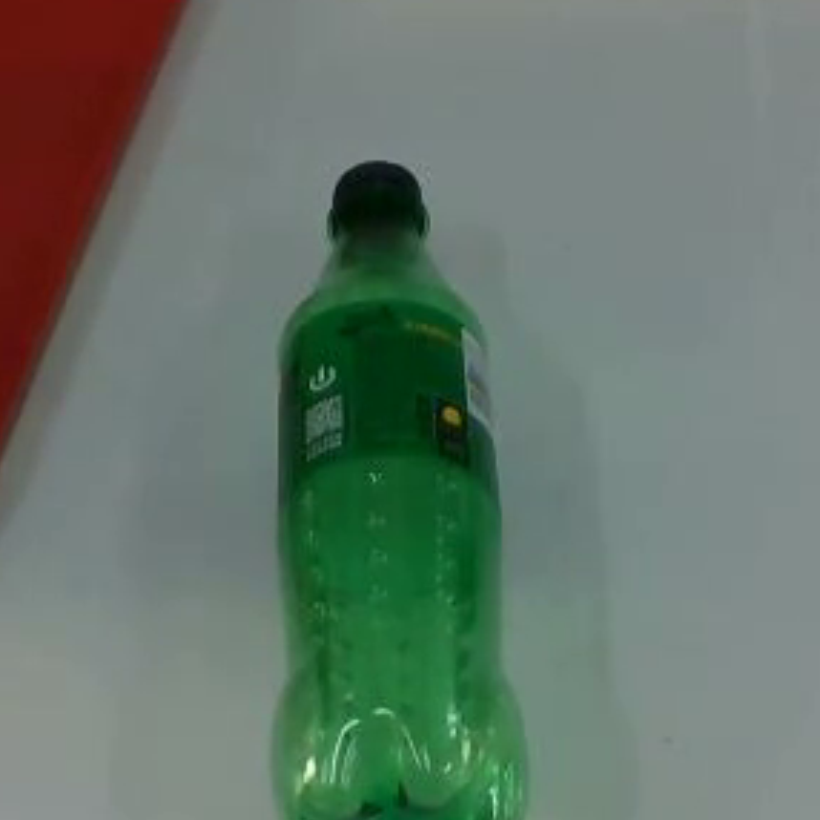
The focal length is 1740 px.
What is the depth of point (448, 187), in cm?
60.9
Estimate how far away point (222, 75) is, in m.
0.661
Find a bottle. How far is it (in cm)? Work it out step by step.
Pixel: (399, 735)
Endpoints: (281, 536), (498, 516)
Span in the image = sqrt((498 - 281)^2 + (536 - 516)^2) = 218 px
Real span ≈ 5.7 cm
Distance = focal length * real span / span in the image = 1740 * 5.7 / 218 = 45.5 cm
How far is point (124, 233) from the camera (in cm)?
60.5
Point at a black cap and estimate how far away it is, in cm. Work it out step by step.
Pixel: (374, 193)
Endpoints: (333, 199), (419, 197)
Span in the image = sqrt((419 - 333)^2 + (199 - 197)^2) = 86 px
Real span ≈ 2.7 cm
Distance = focal length * real span / span in the image = 1740 * 2.7 / 86 = 54.6 cm
